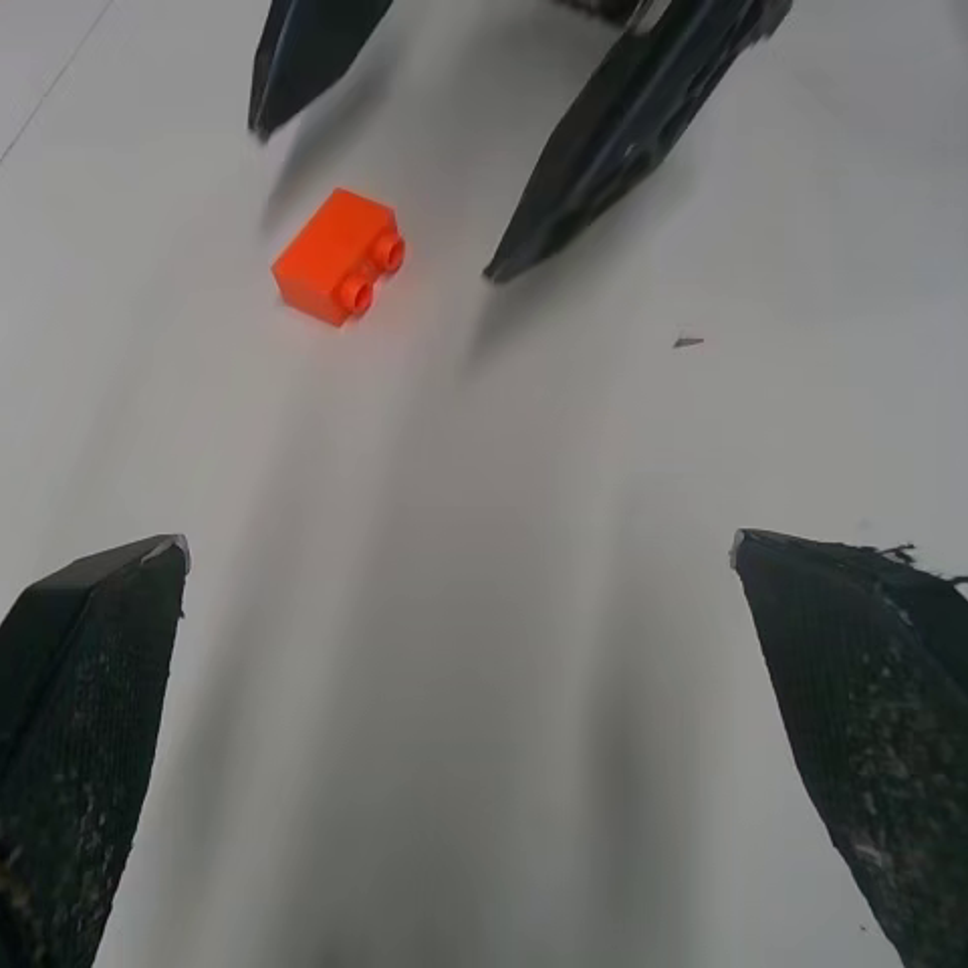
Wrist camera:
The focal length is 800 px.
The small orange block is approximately 23 millimetres in width.
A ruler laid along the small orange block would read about 33 millimetres.
